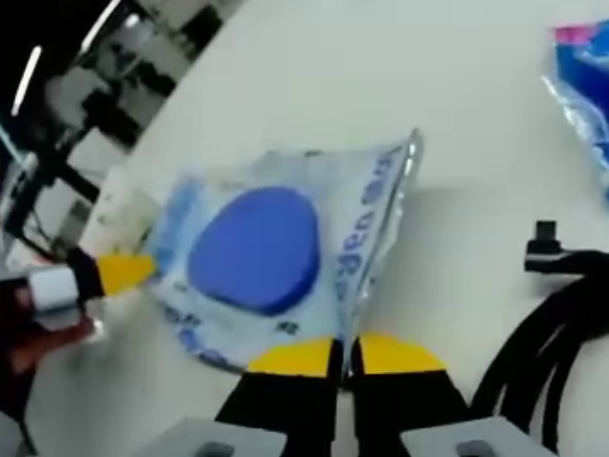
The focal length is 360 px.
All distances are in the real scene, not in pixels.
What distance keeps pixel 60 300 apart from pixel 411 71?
10.60 inches

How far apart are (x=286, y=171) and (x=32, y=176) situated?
42.7cm

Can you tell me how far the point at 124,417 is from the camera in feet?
0.681

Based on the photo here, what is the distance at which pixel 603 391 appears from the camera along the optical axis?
72 mm

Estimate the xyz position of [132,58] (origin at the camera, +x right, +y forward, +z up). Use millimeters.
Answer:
(-2335, 3966, 2141)

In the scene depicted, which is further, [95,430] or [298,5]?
[298,5]

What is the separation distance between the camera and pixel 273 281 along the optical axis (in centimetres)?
16.4

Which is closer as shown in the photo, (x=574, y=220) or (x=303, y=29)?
(x=574, y=220)

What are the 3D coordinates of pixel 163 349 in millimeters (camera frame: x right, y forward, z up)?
(-95, 220, -84)

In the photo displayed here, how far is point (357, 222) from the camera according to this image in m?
0.142

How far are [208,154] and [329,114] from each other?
14.8 cm

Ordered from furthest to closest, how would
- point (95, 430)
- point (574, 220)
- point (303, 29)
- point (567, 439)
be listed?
point (303, 29) → point (95, 430) → point (574, 220) → point (567, 439)

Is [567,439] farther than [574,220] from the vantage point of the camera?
No

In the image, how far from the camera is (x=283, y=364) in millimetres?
94

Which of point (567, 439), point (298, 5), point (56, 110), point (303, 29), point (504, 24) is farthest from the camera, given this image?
point (56, 110)

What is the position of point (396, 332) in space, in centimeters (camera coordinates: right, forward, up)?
(3.5, 13.2, -4.1)

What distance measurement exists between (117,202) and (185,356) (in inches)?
6.41

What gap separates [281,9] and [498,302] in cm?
59.8

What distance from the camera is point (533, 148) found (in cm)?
13.0

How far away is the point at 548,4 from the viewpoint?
15.9cm

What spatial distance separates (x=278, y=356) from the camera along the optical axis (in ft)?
0.323

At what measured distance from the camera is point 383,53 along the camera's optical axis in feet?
0.808

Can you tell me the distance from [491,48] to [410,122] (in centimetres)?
7.3
